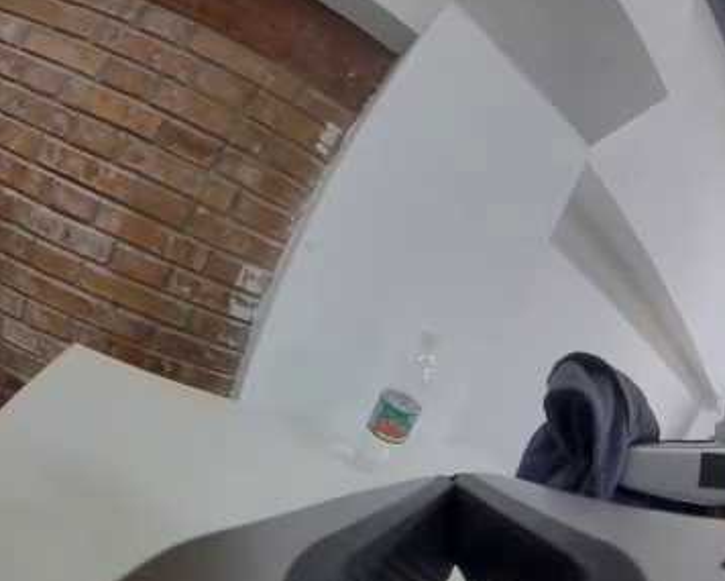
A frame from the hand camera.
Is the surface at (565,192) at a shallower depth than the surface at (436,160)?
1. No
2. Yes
1.
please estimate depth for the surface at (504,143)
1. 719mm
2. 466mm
2.
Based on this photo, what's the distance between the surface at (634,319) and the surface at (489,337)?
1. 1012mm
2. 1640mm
1.
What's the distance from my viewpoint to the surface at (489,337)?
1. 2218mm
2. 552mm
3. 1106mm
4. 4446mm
2.
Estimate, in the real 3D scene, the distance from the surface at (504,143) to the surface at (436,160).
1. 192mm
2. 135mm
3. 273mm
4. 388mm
2.
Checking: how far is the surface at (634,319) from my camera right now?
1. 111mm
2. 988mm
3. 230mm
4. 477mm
2.
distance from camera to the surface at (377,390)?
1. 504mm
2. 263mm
1.
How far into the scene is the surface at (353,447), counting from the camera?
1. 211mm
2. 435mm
2.
